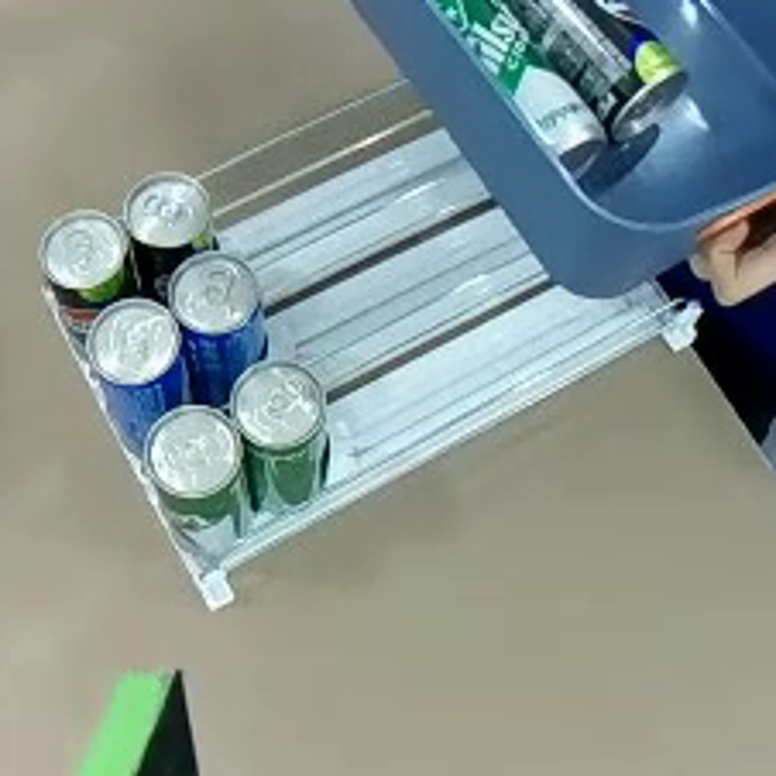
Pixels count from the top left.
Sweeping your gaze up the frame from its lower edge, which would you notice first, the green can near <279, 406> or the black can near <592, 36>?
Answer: the green can
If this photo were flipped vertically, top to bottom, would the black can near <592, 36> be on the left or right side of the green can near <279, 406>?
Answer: right
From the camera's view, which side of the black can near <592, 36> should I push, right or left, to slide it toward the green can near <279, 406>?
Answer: right
